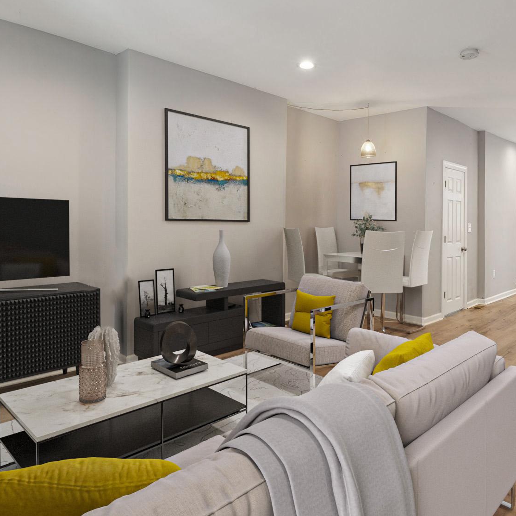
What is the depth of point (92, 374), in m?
2.033
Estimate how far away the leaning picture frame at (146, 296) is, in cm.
378.9
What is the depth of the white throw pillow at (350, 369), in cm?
163.2
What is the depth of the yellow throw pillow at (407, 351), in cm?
172.9
